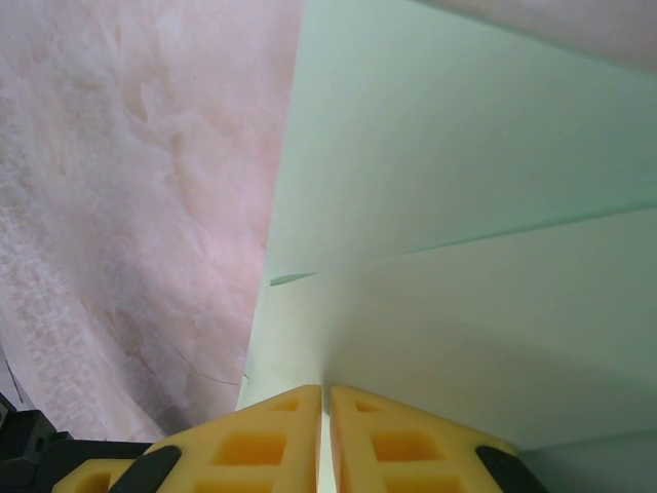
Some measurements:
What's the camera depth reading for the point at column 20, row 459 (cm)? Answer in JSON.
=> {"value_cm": 13.2}
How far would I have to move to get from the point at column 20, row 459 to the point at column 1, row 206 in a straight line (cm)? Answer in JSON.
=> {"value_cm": 21.7}
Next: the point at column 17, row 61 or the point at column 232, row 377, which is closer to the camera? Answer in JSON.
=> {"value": "point at column 232, row 377"}
